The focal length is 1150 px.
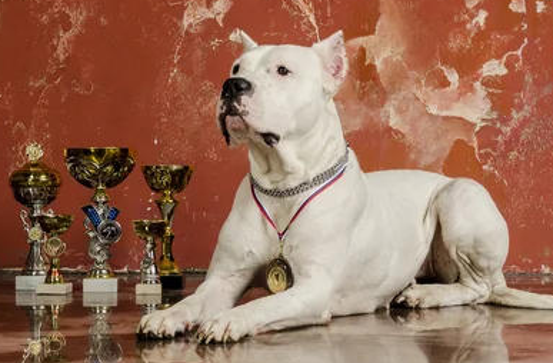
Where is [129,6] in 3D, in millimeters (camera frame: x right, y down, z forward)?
(-813, -968, 6333)

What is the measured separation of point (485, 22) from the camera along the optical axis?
618 centimetres

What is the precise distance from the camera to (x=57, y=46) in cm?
635

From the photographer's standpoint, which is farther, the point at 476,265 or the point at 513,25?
the point at 513,25

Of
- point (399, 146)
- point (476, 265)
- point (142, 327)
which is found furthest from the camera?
point (399, 146)

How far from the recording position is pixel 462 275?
4516mm

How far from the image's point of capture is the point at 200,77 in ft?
20.7

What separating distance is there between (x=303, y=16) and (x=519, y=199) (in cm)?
152

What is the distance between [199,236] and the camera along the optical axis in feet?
20.6

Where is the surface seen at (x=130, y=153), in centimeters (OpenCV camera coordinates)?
(-68, -13, 532)

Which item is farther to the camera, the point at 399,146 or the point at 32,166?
the point at 399,146

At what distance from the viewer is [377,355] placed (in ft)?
10.1

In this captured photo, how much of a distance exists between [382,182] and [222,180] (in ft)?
6.55

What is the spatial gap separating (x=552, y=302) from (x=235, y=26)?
2623 mm

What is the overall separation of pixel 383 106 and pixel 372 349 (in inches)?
125

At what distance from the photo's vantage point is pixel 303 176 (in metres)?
3.79

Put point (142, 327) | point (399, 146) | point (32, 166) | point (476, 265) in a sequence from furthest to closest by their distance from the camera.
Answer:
point (399, 146), point (32, 166), point (476, 265), point (142, 327)

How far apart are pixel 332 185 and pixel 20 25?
10.3ft

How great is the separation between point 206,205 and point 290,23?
109cm

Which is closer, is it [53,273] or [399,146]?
[53,273]

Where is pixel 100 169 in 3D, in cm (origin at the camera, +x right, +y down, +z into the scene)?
(-80, -6, 523)

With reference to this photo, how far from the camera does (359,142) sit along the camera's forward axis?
6220 millimetres

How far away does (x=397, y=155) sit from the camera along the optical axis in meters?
6.22
